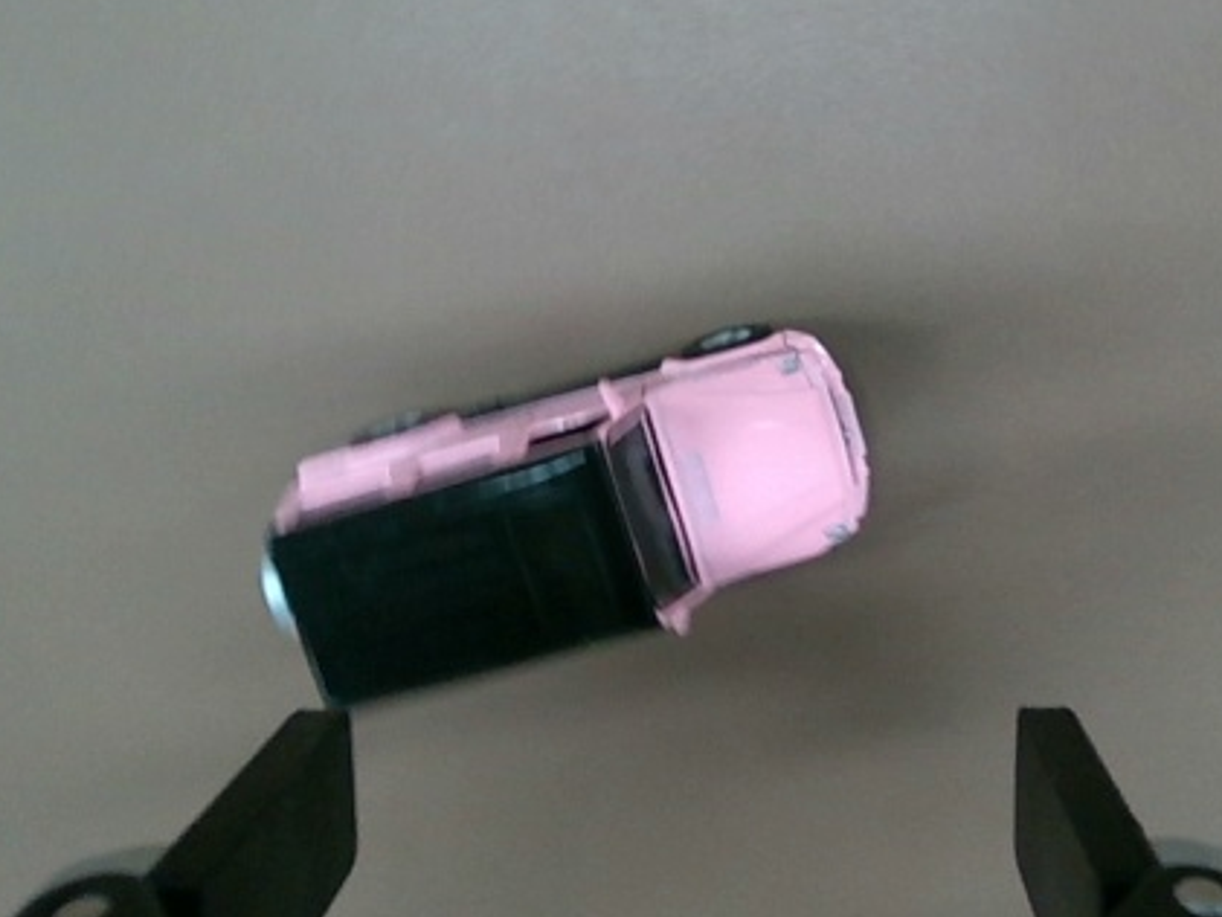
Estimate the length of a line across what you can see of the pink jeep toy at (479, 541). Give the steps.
Real size ≈ 12.8 cm
Edge pixels: (268, 599), (861, 437)
Apparent size = √((861 − 268)² + (599 − 437)²) = 615 px
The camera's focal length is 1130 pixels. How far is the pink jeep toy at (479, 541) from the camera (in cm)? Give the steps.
Depth = focal length × real size ÷ apparent size = 1130 × 12.8 ÷ 615 = 23.5 cm
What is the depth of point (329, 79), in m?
0.252
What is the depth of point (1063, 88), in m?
0.258
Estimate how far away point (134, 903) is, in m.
0.106
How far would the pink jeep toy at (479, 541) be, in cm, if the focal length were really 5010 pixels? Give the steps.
Depth = focal length × real size ÷ apparent size = 5010 × 12.8 ÷ 615 = 104.3 cm
